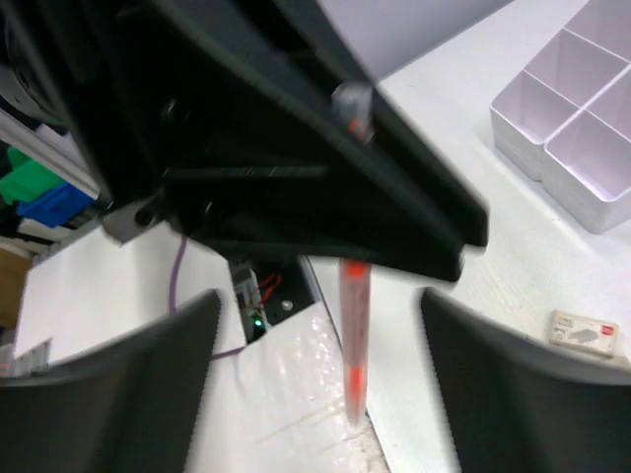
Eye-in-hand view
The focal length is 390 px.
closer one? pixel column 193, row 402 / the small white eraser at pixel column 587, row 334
pixel column 193, row 402

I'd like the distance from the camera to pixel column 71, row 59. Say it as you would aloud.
nine centimetres

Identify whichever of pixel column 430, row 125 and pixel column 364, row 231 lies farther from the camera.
pixel column 430, row 125

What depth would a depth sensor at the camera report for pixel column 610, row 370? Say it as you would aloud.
seven centimetres

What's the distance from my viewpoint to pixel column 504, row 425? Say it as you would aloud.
eight centimetres

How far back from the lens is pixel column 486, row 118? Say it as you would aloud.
fifty-five centimetres

